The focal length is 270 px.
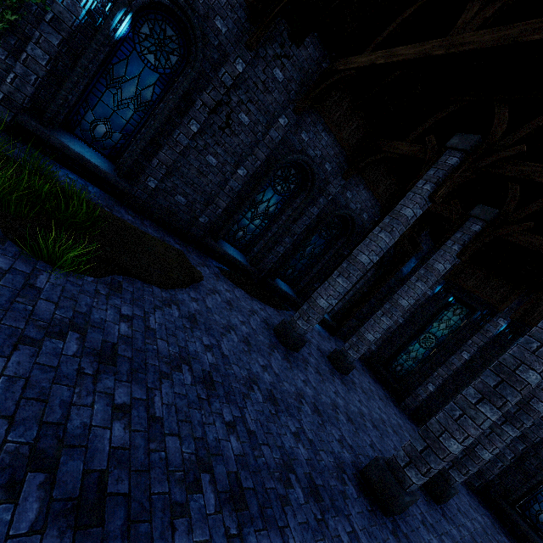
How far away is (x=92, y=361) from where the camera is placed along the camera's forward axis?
2973 mm

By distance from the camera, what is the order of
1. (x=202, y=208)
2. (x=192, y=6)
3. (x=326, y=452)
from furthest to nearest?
(x=202, y=208)
(x=192, y=6)
(x=326, y=452)

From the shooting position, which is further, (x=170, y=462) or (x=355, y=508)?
(x=355, y=508)

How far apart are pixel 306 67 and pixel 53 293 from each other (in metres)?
8.45

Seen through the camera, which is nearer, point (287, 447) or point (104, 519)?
point (104, 519)

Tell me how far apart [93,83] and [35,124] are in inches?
66.7

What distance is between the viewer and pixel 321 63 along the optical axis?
25.9 ft

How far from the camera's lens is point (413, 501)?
469 centimetres

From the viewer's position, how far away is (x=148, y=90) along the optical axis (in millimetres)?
7008

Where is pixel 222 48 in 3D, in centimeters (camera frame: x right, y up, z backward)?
(-123, 562, -686)

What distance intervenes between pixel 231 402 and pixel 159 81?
7816 mm

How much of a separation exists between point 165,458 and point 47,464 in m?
1.00

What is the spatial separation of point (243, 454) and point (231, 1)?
929 centimetres

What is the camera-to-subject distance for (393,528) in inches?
175

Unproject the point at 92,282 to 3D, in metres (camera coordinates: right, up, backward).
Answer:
(-2.65, -0.17, -4.02)

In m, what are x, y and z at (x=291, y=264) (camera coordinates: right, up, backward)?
(0.86, 0.31, -11.74)

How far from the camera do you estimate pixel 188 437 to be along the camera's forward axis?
10.1ft

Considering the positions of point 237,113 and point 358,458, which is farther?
point 237,113

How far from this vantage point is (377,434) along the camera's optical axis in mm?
7301

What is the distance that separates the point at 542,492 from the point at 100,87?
17.4m

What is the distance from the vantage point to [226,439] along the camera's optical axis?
3.42 meters

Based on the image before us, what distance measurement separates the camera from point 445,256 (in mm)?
8906

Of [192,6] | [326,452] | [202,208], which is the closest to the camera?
[326,452]
